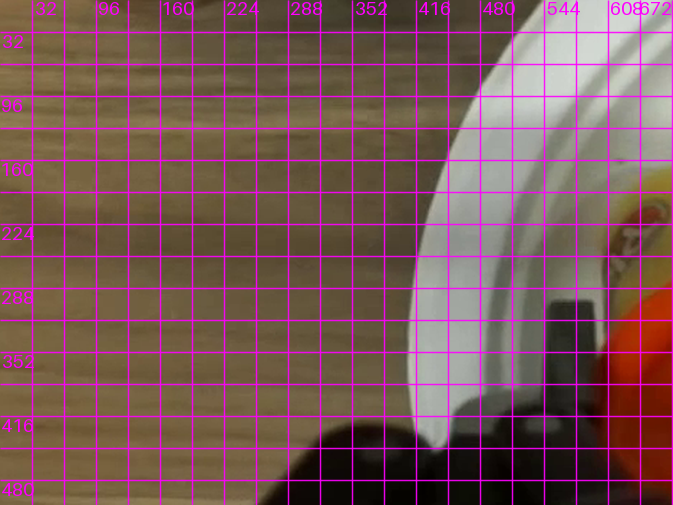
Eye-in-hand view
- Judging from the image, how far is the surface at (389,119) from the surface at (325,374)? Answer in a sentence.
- The surface at (325,374) lies at a distance from the surface at (389,119) of about 0.058 m.
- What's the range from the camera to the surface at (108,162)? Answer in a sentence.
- From the lens, the surface at (108,162) is about 0.225 m away.
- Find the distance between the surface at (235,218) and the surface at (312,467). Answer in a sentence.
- Measured in 3D, the distance from the surface at (235,218) to the surface at (312,467) is 0.111 m.
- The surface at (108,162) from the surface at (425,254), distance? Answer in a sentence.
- The surface at (108,162) and the surface at (425,254) sit about 0.069 m from each other.
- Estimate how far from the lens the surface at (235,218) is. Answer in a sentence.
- Measured from the camera, the surface at (235,218) is 0.223 m away.
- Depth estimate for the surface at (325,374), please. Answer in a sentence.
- The estimated depth of the surface at (325,374) from the camera is 0.230 m.
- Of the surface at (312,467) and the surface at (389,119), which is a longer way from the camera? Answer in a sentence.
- Depth comparison of the surface at (312,467) and the surface at (389,119): the farther is the surface at (389,119).
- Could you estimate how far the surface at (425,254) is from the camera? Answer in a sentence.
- The distance between the lens and the surface at (425,254) is 0.199 m.
